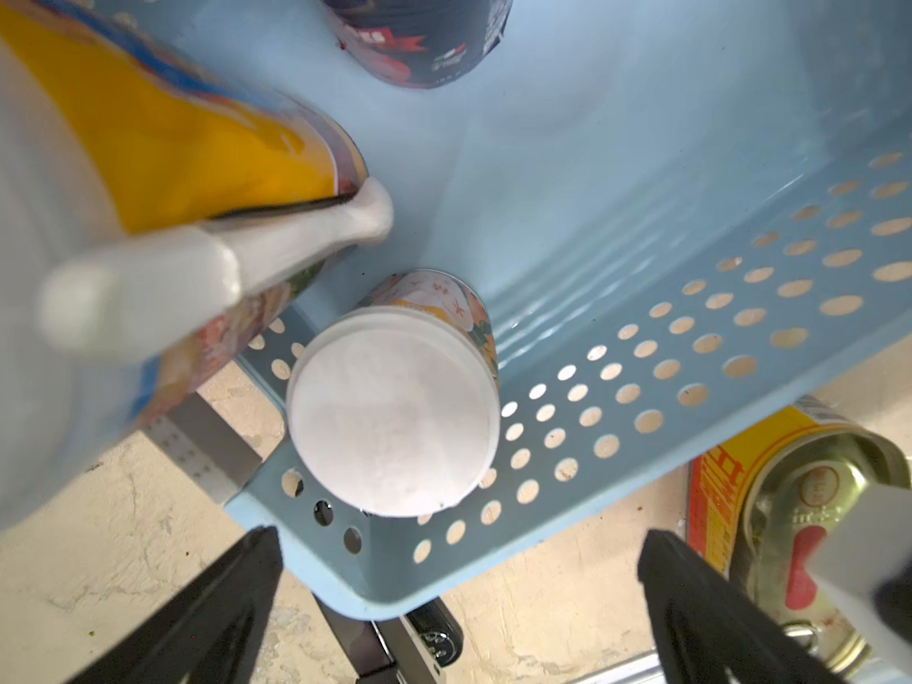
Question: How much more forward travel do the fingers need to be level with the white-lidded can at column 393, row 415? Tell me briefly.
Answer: Estimated 0.027m.

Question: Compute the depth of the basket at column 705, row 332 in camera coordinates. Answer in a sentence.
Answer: I'd estimate 0.135m.

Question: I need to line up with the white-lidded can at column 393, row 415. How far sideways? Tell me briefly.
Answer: From here, 0.021m to the left.

